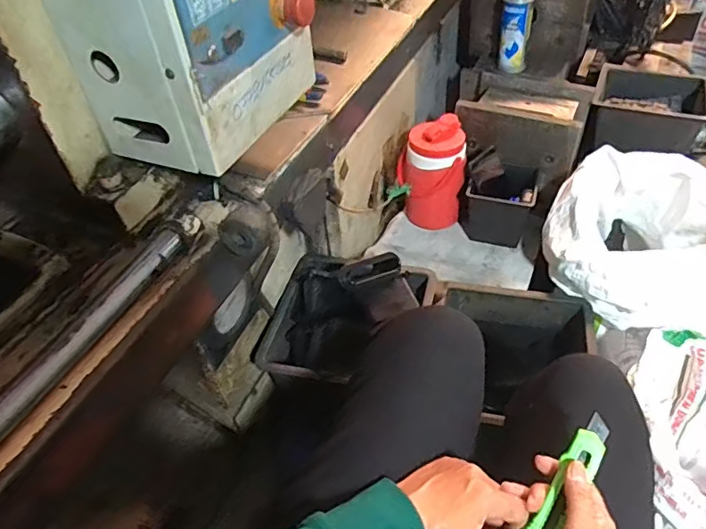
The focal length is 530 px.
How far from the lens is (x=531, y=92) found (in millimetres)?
1133

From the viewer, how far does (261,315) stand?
3.009 ft

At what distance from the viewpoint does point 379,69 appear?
92.5 cm

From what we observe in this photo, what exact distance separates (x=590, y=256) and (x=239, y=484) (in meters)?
0.740

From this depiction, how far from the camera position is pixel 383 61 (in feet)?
3.061

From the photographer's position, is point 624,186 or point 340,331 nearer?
point 340,331

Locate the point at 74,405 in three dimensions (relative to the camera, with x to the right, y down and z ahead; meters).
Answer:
(-0.250, 0.128, 0.492)

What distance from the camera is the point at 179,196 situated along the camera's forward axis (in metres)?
0.659

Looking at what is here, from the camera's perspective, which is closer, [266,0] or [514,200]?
[266,0]

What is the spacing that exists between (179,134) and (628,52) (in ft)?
4.227

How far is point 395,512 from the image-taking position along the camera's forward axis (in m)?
0.445

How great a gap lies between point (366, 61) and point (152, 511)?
84.8 cm

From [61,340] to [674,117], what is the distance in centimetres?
118.1

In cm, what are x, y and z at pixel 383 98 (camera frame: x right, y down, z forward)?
(5.9, -31.4, 99.2)

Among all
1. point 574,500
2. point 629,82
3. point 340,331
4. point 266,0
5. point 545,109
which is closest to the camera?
point 574,500

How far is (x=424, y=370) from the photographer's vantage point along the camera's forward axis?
57.3 centimetres

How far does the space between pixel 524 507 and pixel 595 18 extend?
1.425 metres

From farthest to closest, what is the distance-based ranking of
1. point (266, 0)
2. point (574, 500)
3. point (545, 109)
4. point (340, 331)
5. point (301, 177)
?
1. point (545, 109)
2. point (340, 331)
3. point (301, 177)
4. point (266, 0)
5. point (574, 500)

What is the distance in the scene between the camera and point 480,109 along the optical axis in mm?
1036

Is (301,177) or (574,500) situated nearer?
(574,500)

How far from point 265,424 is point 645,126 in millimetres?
1009

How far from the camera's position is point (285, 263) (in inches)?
37.76

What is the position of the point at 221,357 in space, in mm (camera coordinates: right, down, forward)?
(-199, 142, 815)
